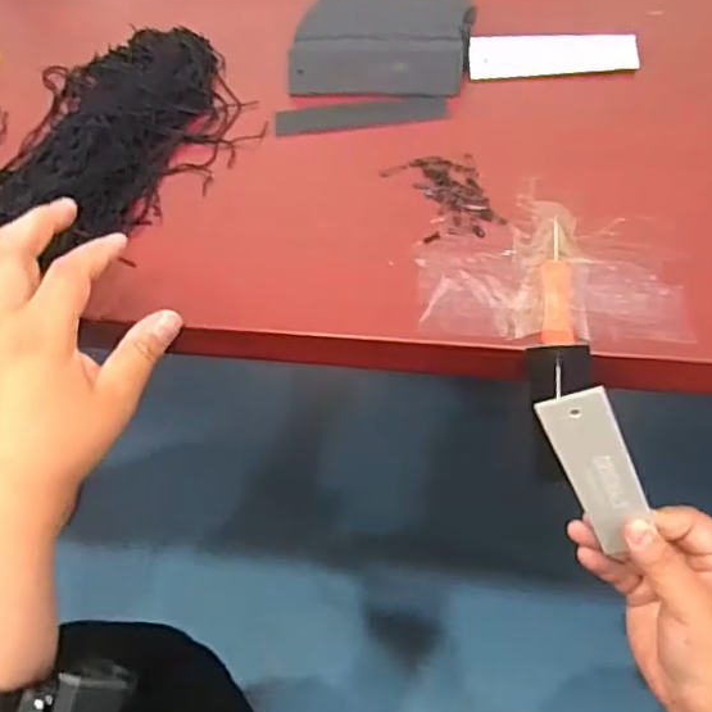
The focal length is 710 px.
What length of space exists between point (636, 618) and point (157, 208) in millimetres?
393

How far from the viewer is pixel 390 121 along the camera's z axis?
21.11 inches

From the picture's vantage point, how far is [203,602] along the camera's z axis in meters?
1.07

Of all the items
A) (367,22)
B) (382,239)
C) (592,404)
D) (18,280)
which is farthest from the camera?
(367,22)

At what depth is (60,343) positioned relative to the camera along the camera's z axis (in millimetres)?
359

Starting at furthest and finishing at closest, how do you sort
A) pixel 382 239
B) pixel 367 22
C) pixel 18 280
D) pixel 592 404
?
1. pixel 367 22
2. pixel 382 239
3. pixel 18 280
4. pixel 592 404

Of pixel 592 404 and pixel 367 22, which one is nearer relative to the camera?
pixel 592 404

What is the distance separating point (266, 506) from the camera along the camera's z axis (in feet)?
3.61

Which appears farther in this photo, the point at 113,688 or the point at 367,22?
the point at 367,22

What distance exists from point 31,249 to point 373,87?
0.952 ft

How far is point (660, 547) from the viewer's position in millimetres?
362

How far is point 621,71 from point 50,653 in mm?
542

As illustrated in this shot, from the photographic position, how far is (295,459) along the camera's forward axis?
1.11 meters

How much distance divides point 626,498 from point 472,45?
0.38 m

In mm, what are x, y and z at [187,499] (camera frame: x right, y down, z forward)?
(-255, 226, 1122)

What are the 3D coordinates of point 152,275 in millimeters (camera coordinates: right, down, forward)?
(-118, -47, 437)

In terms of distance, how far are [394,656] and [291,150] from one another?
734 mm

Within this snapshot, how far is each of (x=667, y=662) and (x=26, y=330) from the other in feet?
1.22

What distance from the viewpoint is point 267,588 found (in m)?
1.06

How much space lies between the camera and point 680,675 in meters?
0.36

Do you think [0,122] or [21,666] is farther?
[0,122]

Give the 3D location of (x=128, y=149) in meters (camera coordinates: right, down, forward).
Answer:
(-0.151, -0.138, 0.504)

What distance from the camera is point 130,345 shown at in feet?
1.27
